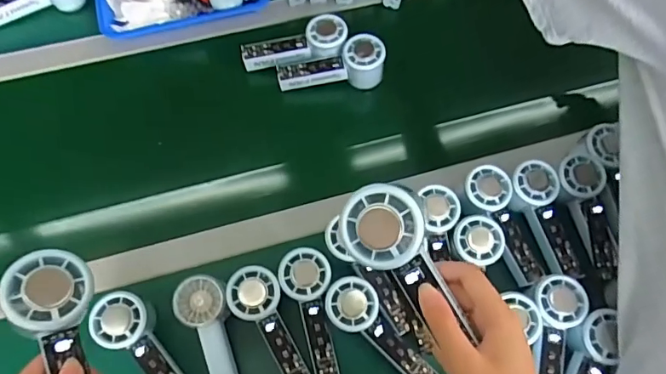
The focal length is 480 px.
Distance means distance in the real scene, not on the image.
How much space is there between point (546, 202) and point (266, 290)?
346 millimetres

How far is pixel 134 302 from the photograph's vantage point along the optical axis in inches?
20.26

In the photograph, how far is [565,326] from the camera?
52.5cm

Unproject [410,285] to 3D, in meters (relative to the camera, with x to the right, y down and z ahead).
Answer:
(0.054, 0.068, 0.336)

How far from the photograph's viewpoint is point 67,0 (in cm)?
71.6

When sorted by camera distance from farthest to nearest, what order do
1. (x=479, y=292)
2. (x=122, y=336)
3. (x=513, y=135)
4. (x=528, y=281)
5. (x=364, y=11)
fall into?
(x=513, y=135)
(x=364, y=11)
(x=528, y=281)
(x=122, y=336)
(x=479, y=292)

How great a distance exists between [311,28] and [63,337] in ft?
1.597

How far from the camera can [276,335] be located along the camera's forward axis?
52.5 centimetres

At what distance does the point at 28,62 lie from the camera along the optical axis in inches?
29.36

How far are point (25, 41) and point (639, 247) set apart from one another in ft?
2.829

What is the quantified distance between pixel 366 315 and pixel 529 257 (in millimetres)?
209

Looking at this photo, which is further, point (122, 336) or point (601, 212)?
point (601, 212)

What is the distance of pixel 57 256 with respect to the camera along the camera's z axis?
0.357m

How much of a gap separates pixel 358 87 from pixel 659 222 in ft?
1.327

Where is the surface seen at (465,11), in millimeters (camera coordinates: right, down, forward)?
(223, -296, 812)

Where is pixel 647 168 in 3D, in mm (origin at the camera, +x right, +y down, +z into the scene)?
(287, -17, 440)

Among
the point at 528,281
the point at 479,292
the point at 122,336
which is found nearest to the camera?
the point at 479,292

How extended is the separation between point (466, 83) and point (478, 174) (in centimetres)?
33.8

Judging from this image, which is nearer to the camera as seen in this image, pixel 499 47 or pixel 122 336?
pixel 122 336

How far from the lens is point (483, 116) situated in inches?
34.67

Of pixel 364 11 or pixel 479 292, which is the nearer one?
pixel 479 292

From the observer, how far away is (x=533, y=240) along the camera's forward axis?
1.990 ft

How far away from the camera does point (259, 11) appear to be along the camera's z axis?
2.426 feet
